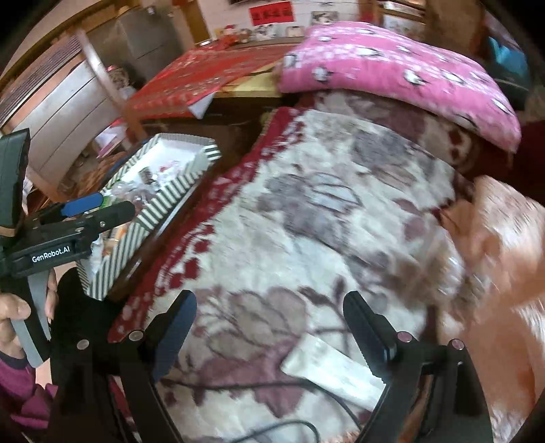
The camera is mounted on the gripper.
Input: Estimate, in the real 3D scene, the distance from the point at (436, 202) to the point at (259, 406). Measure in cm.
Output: 37.1cm.
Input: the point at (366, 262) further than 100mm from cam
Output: Yep.
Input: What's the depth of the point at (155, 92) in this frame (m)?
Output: 0.841m.
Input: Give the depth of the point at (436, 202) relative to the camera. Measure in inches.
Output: 10.0in.
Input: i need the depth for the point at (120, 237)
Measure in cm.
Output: 27.3cm.
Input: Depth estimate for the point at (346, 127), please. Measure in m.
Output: 0.320m.
